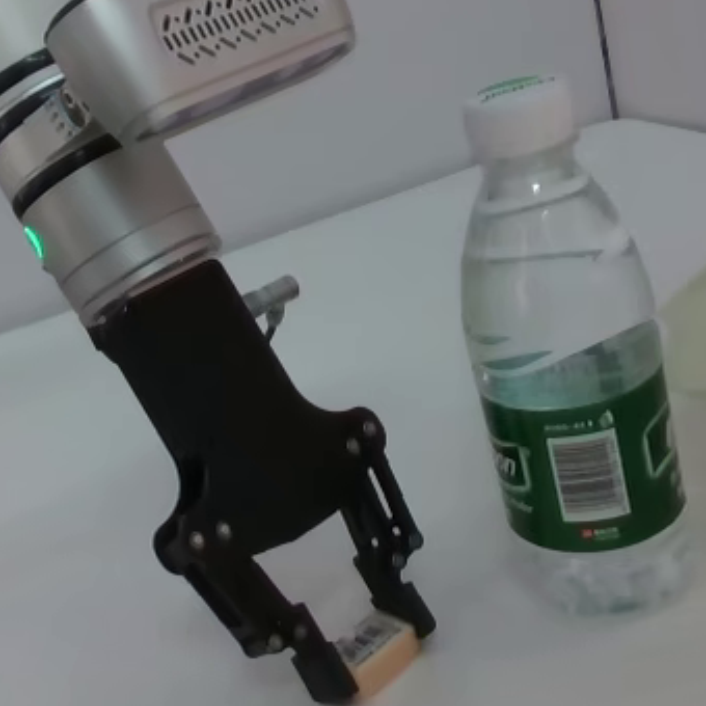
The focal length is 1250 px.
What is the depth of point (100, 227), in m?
0.388
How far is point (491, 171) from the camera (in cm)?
39.3
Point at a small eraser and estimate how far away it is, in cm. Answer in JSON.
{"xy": [381, 646], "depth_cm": 42.5}
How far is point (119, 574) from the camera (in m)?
0.542
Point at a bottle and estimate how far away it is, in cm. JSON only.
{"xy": [557, 287], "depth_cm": 39.1}
